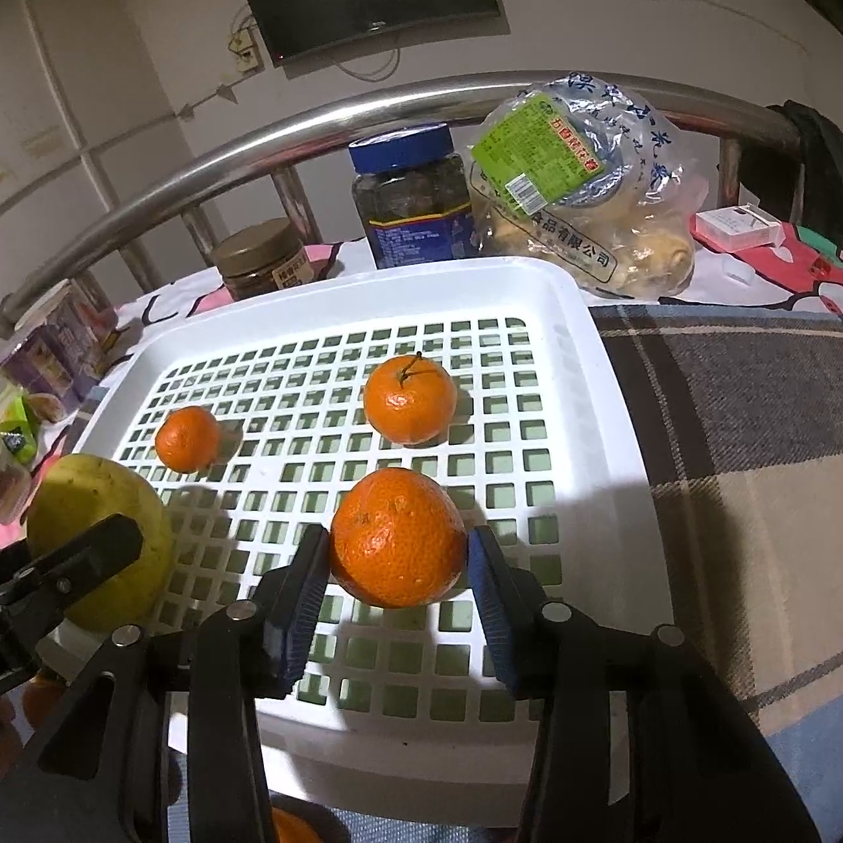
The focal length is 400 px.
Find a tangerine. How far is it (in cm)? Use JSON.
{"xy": [397, 535], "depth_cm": 10.5}
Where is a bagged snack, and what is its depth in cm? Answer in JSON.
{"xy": [585, 189], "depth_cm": 18.9}
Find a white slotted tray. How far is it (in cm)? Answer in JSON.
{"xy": [603, 364], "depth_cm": 14.7}
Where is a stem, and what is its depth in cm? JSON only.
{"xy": [404, 374], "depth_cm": 15.9}
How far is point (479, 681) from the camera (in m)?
0.108
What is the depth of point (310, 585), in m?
0.093
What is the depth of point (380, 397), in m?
0.162
